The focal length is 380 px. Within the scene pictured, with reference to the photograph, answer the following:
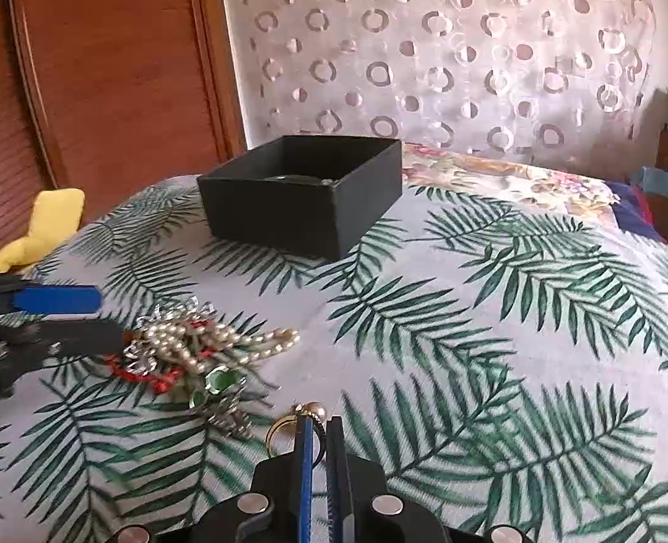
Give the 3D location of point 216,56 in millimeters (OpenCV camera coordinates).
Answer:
(-431, -848, 1251)

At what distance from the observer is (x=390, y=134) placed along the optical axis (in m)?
2.095

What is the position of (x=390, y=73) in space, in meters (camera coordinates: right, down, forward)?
(0.315, -1.106, 1.892)

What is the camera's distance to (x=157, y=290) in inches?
10.30

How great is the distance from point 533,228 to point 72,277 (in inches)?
16.63

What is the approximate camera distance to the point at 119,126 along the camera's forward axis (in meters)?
0.935

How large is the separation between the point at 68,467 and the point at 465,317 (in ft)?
0.761

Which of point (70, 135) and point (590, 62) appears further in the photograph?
point (590, 62)

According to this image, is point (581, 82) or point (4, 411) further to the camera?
point (581, 82)

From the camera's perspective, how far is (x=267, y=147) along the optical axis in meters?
0.357

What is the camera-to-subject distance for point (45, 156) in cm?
72.7

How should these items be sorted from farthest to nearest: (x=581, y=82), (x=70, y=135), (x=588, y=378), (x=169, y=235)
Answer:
(x=581, y=82) → (x=70, y=135) → (x=169, y=235) → (x=588, y=378)

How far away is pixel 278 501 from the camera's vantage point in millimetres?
74

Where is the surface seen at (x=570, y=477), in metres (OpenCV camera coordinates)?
(0.101, 0.081, 0.120)

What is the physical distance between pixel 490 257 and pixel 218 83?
54.27 inches

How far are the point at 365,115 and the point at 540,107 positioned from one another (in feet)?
3.224

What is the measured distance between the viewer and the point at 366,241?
0.942 ft

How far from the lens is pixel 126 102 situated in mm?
941

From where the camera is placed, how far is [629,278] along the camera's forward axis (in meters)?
0.227

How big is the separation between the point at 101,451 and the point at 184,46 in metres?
1.365

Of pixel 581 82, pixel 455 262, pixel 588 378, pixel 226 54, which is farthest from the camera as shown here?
pixel 226 54

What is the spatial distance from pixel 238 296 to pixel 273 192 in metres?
0.076
